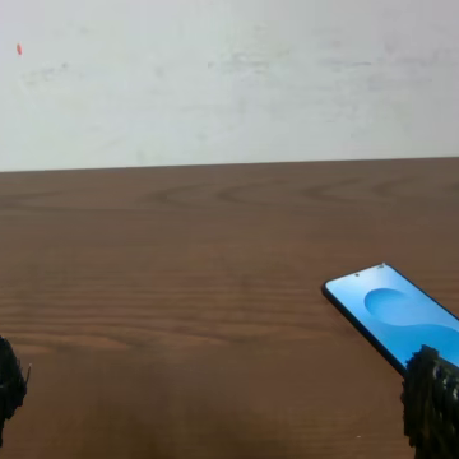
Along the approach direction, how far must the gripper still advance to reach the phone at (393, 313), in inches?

about 7.9 in

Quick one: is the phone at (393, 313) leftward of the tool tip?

no

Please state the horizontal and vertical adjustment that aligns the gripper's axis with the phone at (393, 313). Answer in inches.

5.8 in to the right and 5.3 in down

